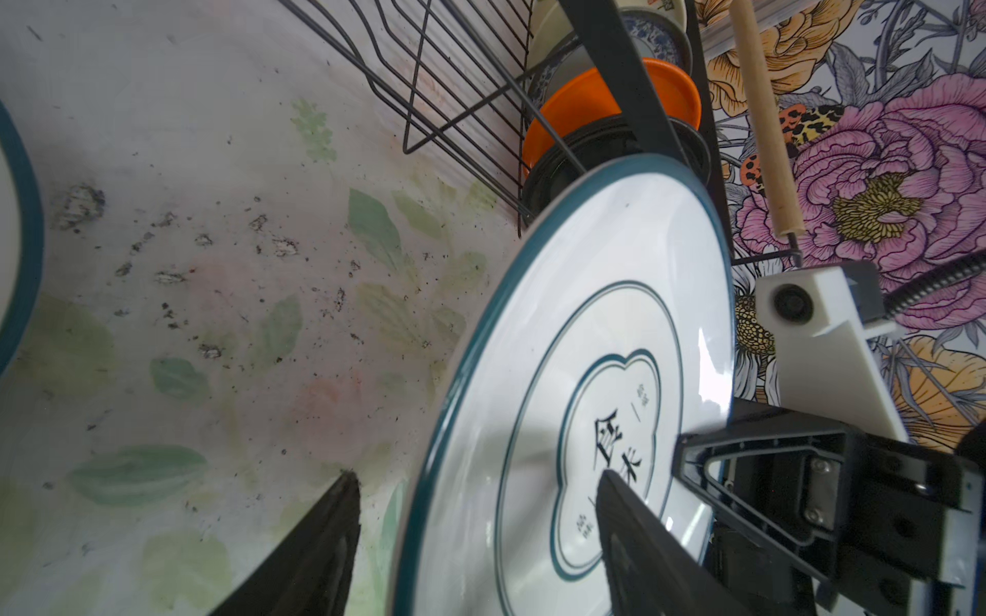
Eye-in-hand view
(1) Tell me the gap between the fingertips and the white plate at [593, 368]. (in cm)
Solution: Approx. 4.7 cm
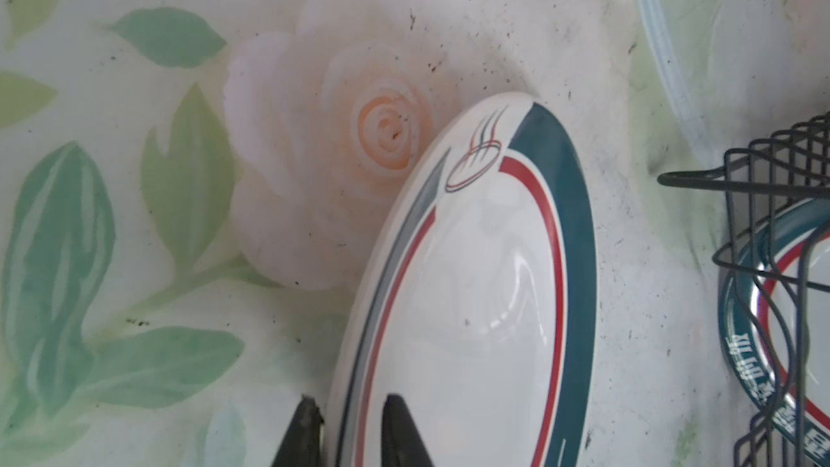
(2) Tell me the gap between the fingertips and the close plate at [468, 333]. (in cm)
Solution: Approx. 8.4 cm
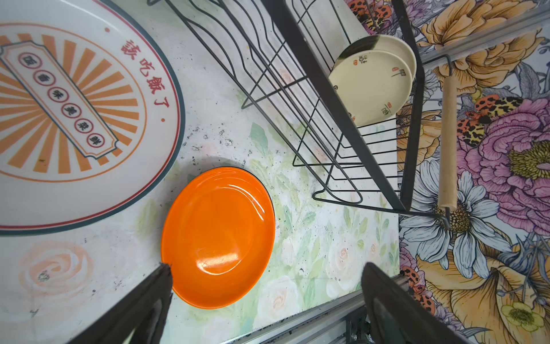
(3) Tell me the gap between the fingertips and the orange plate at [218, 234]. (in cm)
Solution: Approx. 16.3 cm
